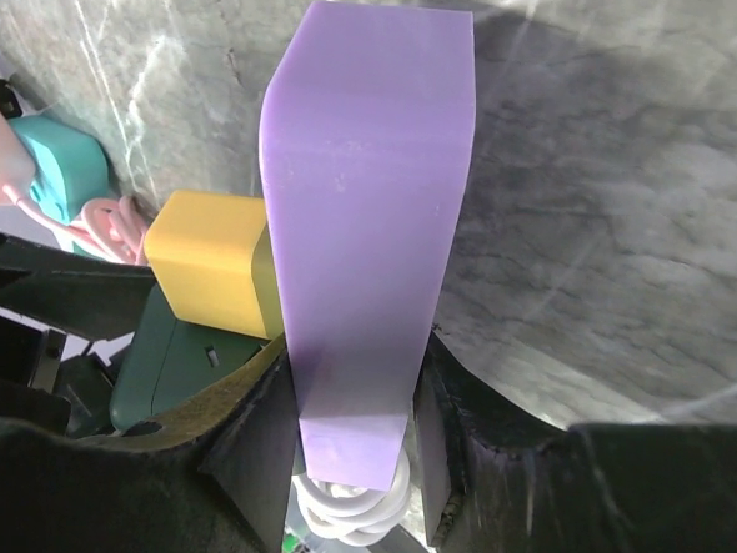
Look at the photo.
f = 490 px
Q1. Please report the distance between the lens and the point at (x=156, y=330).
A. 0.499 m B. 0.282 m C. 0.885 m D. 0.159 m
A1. D. 0.159 m

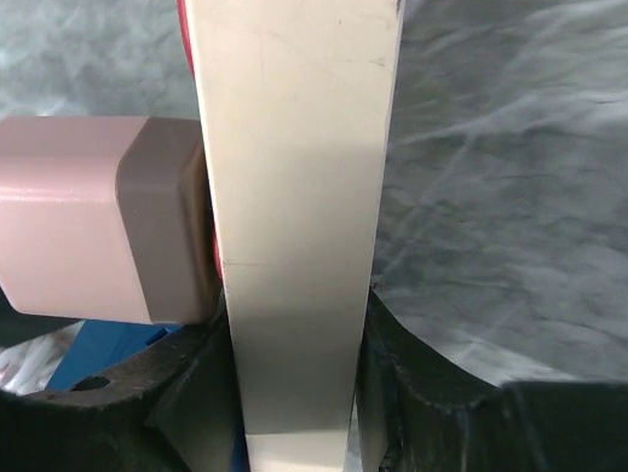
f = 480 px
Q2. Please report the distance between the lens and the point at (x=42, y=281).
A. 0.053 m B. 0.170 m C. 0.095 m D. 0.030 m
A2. C. 0.095 m

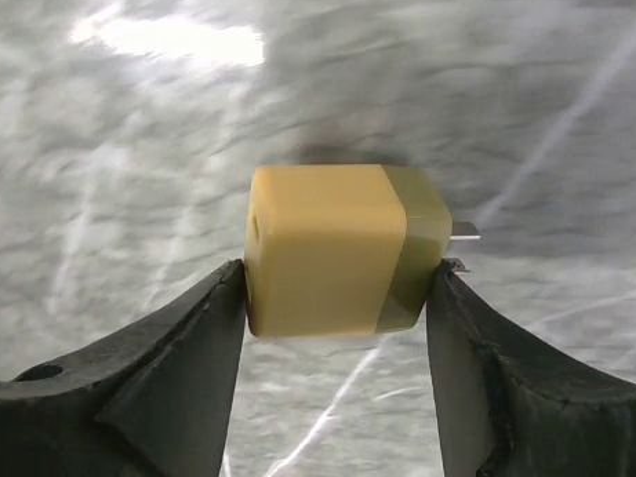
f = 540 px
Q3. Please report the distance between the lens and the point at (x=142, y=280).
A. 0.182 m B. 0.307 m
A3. A. 0.182 m

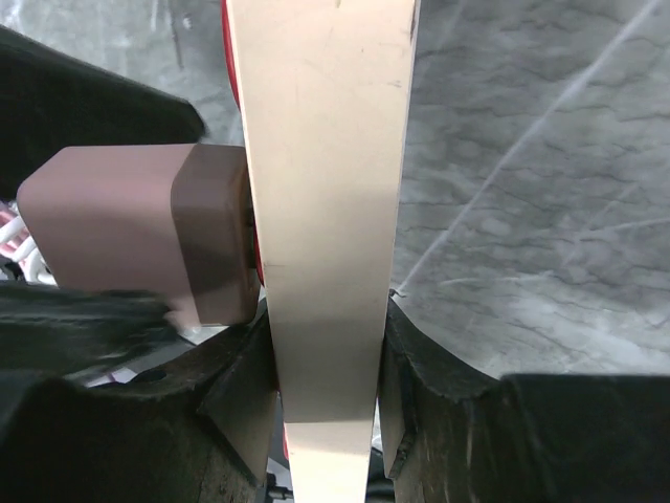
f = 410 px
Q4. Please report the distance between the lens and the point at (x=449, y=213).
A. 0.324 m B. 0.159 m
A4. B. 0.159 m

